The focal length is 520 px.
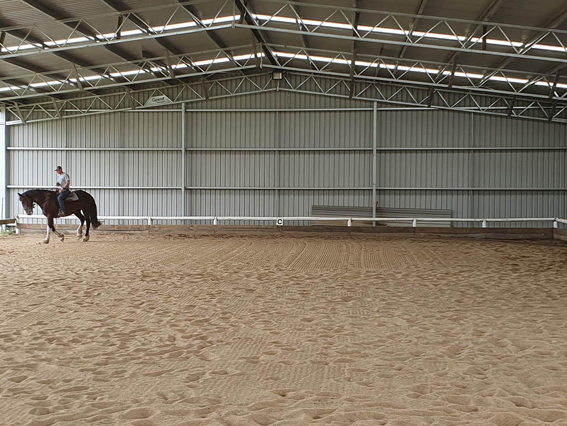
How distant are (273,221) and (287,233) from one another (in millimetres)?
3195

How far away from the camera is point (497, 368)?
15.2 feet

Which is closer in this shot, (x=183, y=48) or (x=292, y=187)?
(x=183, y=48)

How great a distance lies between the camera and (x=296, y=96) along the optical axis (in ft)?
70.2

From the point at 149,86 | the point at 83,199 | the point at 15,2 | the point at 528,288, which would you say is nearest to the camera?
the point at 528,288

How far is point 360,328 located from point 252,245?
8.91 m

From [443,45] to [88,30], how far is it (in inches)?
400

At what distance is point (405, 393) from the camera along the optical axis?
4.07m

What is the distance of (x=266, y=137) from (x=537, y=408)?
1847 centimetres

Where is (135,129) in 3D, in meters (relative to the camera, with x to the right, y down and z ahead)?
(-6.23, -3.52, 21.88)

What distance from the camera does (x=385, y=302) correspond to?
23.9 ft

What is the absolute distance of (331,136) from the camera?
21329mm

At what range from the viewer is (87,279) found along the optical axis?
8.87 metres

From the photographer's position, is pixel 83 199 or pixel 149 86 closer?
pixel 83 199

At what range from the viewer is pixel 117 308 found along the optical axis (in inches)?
268

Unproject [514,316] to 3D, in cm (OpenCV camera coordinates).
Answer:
(286, 128, 653)

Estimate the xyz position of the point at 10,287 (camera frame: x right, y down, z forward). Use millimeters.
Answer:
(-4238, 1149, 8098)

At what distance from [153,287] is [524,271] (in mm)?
6952

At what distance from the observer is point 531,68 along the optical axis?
1677cm

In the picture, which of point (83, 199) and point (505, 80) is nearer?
point (83, 199)

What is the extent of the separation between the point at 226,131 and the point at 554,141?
12.9 metres

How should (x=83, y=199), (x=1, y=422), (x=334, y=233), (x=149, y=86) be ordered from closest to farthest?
(x=1, y=422) < (x=83, y=199) < (x=334, y=233) < (x=149, y=86)

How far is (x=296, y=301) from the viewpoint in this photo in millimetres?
7376
